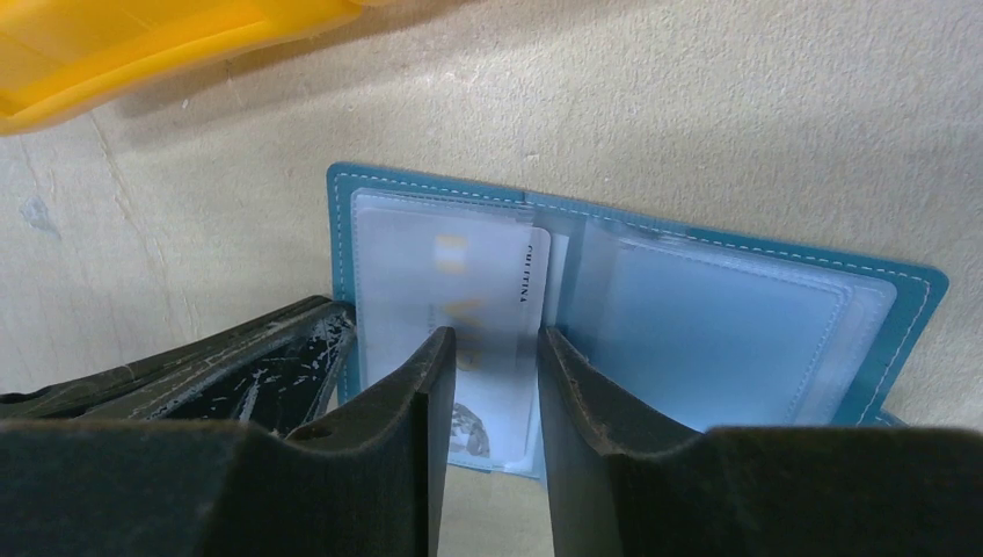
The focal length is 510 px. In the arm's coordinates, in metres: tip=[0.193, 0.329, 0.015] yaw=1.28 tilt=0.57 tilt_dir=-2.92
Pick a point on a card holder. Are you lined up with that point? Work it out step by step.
Card holder: at (752, 331)
Where the gripper would land: (502, 327)
Offset right in the picture ≈ 0.070 m
Offset up in the picture ≈ 0.008 m
Picture right, in the arm's axes = (cos(yaw), sin(yaw)) = (cos(1.28), sin(1.28)) = (0.287, 0.958)
Picture up, in the arm's axes = (-sin(yaw), cos(yaw)) = (-0.958, 0.287)
Move = offset right · picture right + offset up · picture up = 0.070 · (0.287, 0.958) + 0.008 · (-0.958, 0.287) = (0.012, 0.069) m
New position = tip + move = (0.193, 0.329) + (0.012, 0.069) = (0.205, 0.398) m
Distance to move = √(0.012² + 0.069²) = 0.070 m
Lined up (within 0.02 m)? 0.070 ≥ 0.02, so no
